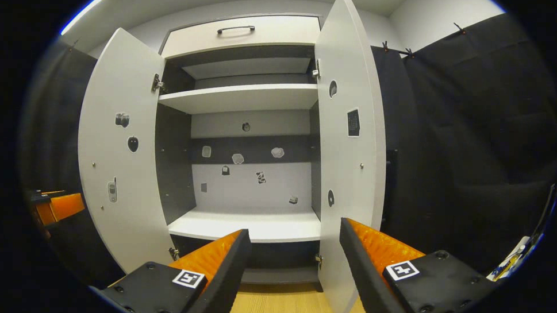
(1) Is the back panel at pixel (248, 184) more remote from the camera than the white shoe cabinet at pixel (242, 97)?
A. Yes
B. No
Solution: A.
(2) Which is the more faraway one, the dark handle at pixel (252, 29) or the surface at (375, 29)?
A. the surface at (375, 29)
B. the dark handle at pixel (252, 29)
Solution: A.
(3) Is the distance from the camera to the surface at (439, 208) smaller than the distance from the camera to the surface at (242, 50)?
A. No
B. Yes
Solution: A.
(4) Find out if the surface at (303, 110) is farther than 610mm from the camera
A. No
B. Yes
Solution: B.
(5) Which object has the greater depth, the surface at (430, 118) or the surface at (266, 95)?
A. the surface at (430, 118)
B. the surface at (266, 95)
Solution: A.
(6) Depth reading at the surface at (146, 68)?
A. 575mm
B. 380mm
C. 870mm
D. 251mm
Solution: B.
